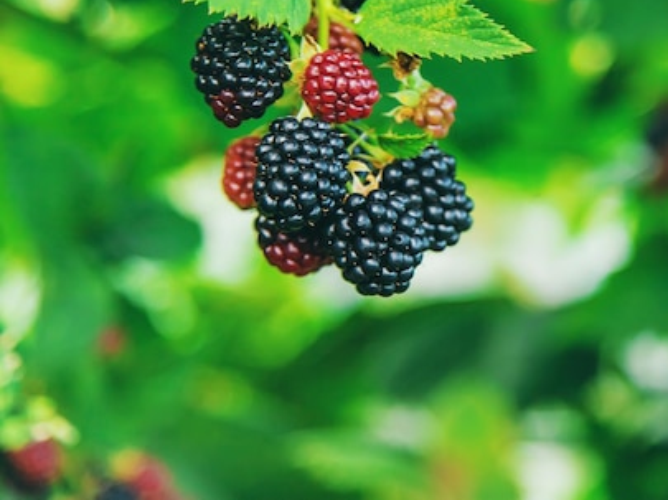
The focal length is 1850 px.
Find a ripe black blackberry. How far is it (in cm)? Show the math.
Location: (301, 172)
Edges: (286, 230), (314, 117)
Size in pixels = sqrt((314 - 286)^2 + (230 - 117)^2) = 116 px
True size: about 2.4 cm
Distance from the camera = focal length * true size / size in pixels = 1850 * 2.4 / 116 = 38.3 cm
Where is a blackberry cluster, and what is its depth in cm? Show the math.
Location: (352, 212)
Edges: (254, 183), (469, 228)
Size in pixels = sqrt((469 - 254)^2 + (228 - 183)^2) = 220 px
True size: about 4.6 cm
Distance from the camera = focal length * true size / size in pixels = 1850 * 4.6 / 220 = 38.7 cm
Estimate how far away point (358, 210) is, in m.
0.390
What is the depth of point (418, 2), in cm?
37.4
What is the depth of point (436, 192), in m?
0.410
